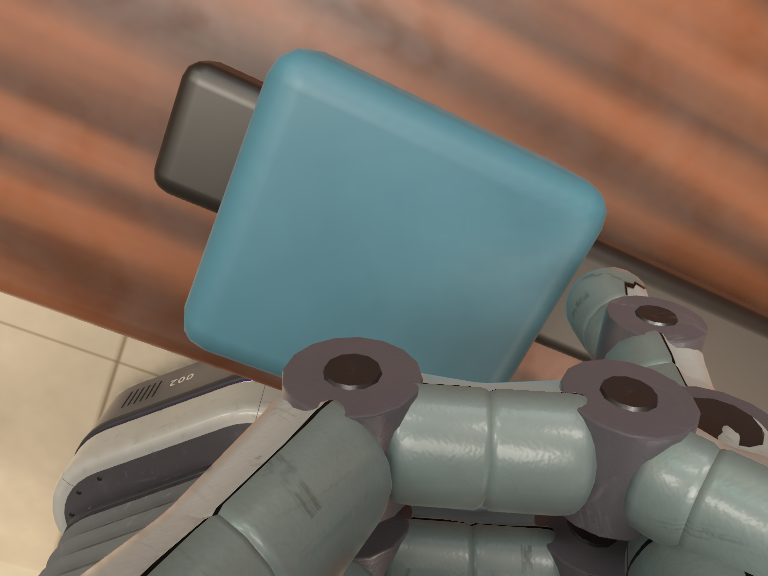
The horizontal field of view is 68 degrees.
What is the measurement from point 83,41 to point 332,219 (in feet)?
0.51

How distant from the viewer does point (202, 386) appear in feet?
3.16

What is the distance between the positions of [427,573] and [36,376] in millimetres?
1248

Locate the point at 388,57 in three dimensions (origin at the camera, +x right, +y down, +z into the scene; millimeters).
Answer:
(2, -94, 235)

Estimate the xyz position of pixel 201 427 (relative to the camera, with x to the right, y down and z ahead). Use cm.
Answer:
(-27.8, 21.3, 87.6)

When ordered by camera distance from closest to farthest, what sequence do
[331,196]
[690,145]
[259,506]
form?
[259,506] → [331,196] → [690,145]

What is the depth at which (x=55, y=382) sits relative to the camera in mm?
1120

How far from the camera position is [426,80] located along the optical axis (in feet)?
0.78

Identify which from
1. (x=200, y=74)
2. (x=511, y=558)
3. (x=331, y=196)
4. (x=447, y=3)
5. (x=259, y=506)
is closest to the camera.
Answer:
(x=259, y=506)

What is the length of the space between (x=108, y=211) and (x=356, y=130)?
161mm

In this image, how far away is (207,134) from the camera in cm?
20.0

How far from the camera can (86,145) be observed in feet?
0.80

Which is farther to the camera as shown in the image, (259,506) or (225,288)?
(225,288)

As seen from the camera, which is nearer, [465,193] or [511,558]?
[511,558]

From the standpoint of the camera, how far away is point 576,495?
6.6 cm

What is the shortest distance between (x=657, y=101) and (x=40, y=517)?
1440 millimetres

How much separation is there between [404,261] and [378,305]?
0.048ft

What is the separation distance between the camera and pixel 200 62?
0.20 metres

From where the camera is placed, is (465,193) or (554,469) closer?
(554,469)

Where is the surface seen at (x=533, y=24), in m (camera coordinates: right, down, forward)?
(0.061, -0.107, 0.232)

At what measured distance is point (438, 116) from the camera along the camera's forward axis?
14.6 cm

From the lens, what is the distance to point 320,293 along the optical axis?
0.16 metres

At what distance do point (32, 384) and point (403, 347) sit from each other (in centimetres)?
119.1
